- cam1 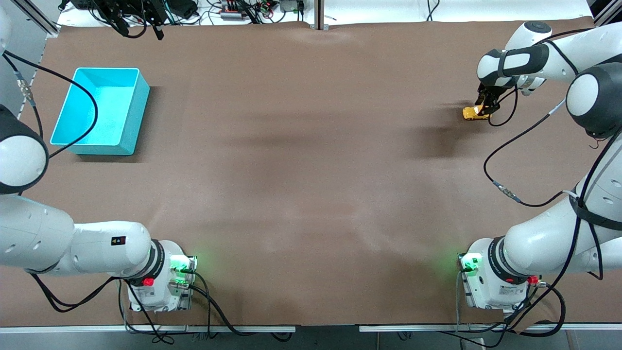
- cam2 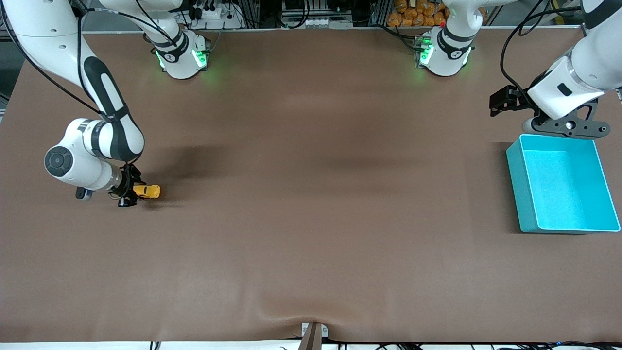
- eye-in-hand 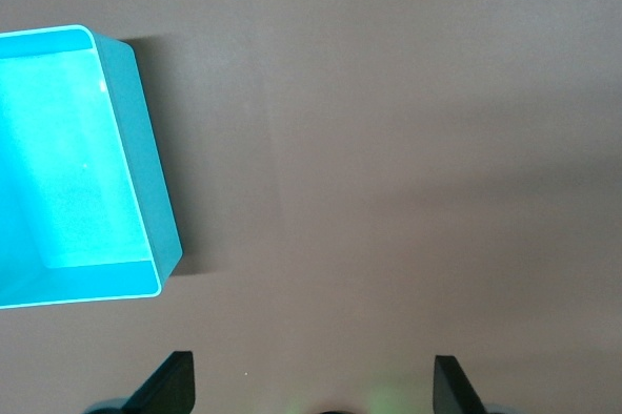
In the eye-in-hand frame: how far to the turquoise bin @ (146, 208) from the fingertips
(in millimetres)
roughly 424 mm
